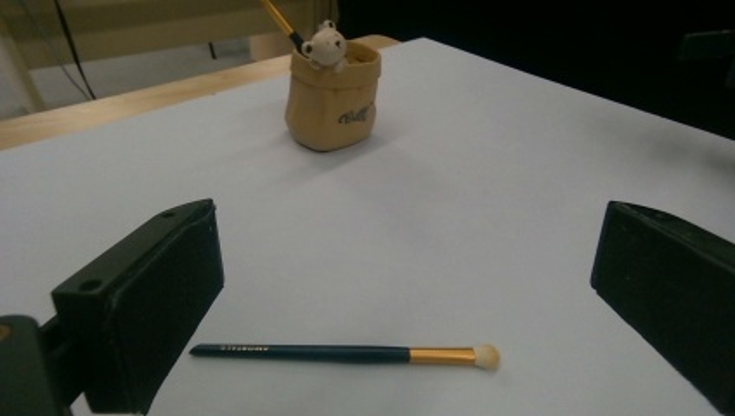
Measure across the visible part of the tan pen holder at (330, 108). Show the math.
Actual size ≈ 7.4 cm
Edges: (290, 91), (374, 100)
Size in pixels = √((374 − 290)² + (100 − 91)²) = 84 px
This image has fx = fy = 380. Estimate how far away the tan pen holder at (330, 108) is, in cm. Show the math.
Distance from the camera = focal length × actual size ÷ size in pixels = 380 × 7.4 ÷ 84 = 33.5 cm
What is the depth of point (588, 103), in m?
0.490
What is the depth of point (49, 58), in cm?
121.1
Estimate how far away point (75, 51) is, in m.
1.214
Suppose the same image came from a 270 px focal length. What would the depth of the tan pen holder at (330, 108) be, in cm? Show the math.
Distance from the camera = focal length × actual size ÷ size in pixels = 270 × 7.4 ÷ 84 = 23.8 cm
